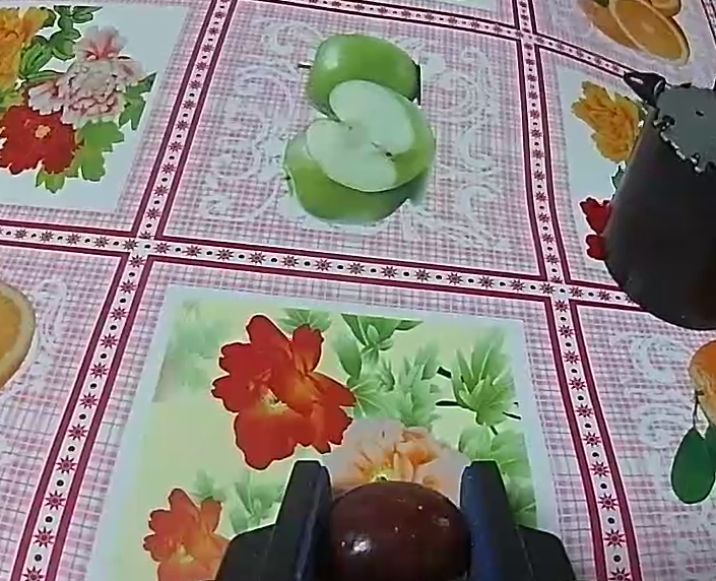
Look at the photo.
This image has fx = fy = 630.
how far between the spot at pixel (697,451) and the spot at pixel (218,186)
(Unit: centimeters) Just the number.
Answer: 15.8
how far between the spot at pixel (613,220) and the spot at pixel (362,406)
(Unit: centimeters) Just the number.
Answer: 10.1
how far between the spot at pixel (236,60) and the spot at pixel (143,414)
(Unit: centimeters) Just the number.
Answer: 13.7
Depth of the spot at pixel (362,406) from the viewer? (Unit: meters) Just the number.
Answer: 0.148
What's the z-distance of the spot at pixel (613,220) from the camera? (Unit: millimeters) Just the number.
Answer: 185
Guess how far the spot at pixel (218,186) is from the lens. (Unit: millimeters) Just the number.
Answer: 192
